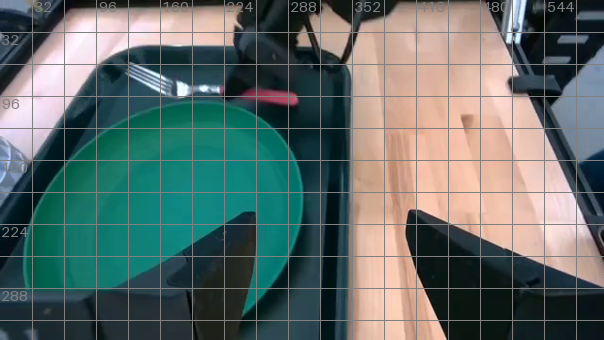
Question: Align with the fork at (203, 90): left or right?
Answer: left

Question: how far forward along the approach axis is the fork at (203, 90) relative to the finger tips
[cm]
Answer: 33.4 centimeters

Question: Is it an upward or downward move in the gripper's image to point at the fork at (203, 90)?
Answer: up

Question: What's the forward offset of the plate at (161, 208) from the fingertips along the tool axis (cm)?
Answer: 19.1 centimeters

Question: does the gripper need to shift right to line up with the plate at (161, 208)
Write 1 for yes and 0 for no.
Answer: 0

